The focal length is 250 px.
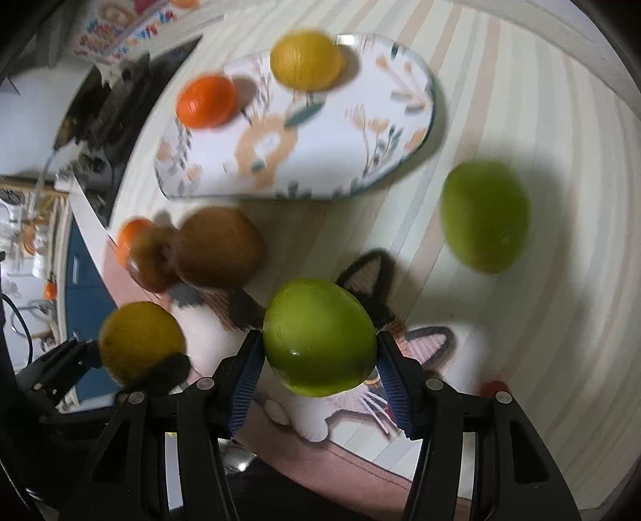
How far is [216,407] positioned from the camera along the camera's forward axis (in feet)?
0.217

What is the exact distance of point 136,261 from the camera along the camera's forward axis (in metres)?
0.175

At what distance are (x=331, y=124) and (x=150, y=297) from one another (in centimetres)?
28.1

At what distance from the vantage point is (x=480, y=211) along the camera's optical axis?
0.096 m

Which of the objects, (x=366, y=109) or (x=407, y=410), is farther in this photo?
(x=366, y=109)

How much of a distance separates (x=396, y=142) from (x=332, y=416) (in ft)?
0.670

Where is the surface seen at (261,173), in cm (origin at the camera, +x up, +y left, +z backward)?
(7.9, 4.6, -18.4)

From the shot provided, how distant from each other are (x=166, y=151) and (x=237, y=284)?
0.649 ft

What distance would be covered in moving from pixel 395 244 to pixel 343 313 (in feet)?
0.255

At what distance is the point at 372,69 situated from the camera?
0.147 m

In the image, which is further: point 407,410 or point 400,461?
point 400,461

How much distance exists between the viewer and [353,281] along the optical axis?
168 mm

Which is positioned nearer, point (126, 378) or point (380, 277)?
point (126, 378)

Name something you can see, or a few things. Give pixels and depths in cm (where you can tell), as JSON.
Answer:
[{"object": "green fruit", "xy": [319, 337], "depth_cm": 9.5}, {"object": "yellow fruit", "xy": [305, 60], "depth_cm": 12.5}, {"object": "cat-patterned mat", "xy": [425, 345], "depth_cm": 14.9}, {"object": "striped cloth", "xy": [521, 100]}, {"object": "orange fruit", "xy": [206, 100], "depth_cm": 16.4}, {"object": "floral oval tray", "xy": [341, 132], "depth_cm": 16.2}]

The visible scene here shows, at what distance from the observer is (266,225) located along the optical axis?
0.193 meters

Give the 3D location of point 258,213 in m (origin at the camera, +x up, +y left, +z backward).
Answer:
(0.049, 0.050, -0.196)

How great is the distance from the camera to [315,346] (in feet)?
0.312

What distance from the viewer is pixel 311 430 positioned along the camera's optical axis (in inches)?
7.00
